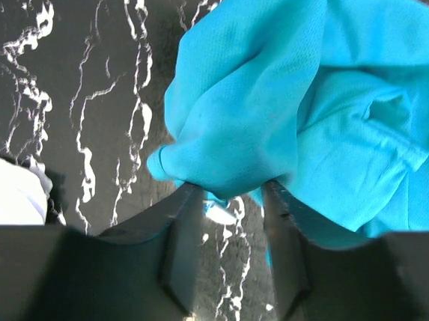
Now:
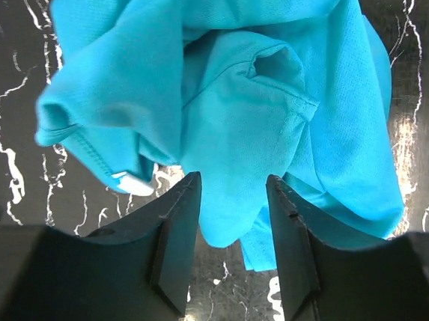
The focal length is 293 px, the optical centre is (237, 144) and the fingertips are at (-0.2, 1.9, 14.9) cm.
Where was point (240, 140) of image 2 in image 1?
[337, 178]
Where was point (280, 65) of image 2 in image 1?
[388, 109]
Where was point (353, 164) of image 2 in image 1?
out of view
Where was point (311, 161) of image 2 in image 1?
[405, 210]
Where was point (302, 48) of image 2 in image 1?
[410, 92]
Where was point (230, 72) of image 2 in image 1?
[345, 113]
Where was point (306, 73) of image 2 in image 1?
[412, 119]
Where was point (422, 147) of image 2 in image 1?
out of view
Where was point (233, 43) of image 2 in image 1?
[347, 83]
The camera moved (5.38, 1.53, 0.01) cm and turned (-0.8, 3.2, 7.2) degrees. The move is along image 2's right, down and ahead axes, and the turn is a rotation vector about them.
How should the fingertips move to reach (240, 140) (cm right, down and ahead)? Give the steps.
Same point in image 1: (337, 178)
Lens distortion: small
With the camera's turn undone = (337, 178) rotated by (0.8, -3.2, -7.2) degrees = (322, 162)
Parallax in x = 322 - 240 = 82 px
Pixels from centre = 322 - 237 = 85 px
Depth = (focal length * move right - pixels from centre * move ahead) / parallax = (293 * 5.38 - 85 * 0.01) / 82 = (1576.34 - 0.85) / 82 = 1575.49 / 82 = 19.2 cm
Right of the camera = (x - centre x) * depth / focal length = (240 - 237) * 19.2 / 293 = 0.2 cm
Down from the camera = (y - centre y) * depth / focal length = (140 - 144) * 19.2 / 293 = -0.3 cm
Offset = (right, down, depth) - fingertips = (0.2, -0.3, 19.2) - (-0.2, 1.9, 14.9) = (0.4, -2.2, 4.3) cm
Between the fingers? no
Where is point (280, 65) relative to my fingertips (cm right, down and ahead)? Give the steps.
Same point in image 1: (388, 109)
Lens distortion: small
With the camera's turn undone = (388, 109) rotated by (0.8, -3.2, -7.2) degrees = (363, 89)
Parallax in x = 363 - 280 = 83 px
Pixels from centre = 363 - 237 = 126 px
Depth = (focal length * move right - pixels from centre * move ahead) / parallax = (293 * 5.38 - 126 * 0.01) / 83 = (1576.34 - 1.26) / 83 = 1575.08 / 83 = 19.0 cm
Right of the camera = (x - centre x) * depth / focal length = (280 - 237) * 19.0 / 293 = 2.8 cm
Down from the camera = (y - centre y) * depth / focal length = (65 - 144) * 19.0 / 293 = -5.1 cm
Offset = (right, down, depth) - fingertips = (2.8, -5.1, 19.0) - (-0.2, 1.9, 14.9) = (3.0, -7.0, 4.1) cm
Between the fingers? no
